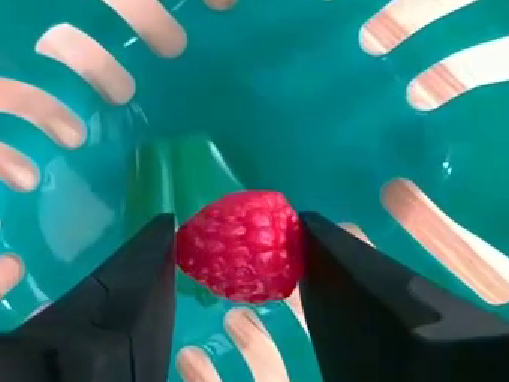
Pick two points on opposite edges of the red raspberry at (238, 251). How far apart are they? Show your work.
Real span ≈ 2.2 cm
Endpoints: (236, 194), (241, 300)
Span in the image = √((241 - 236)² + (300 - 194)²) = 106 px
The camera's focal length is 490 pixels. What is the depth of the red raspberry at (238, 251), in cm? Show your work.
Distance from the camera = focal length × real span / span in the image = 490 × 2.2 / 106 = 10.2 cm
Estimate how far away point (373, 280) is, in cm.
7.2
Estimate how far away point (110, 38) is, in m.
0.173
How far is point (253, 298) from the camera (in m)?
0.099
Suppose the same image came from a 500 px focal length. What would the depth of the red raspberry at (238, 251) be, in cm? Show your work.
Distance from the camera = focal length × real span / span in the image = 500 × 2.2 / 106 = 10.4 cm
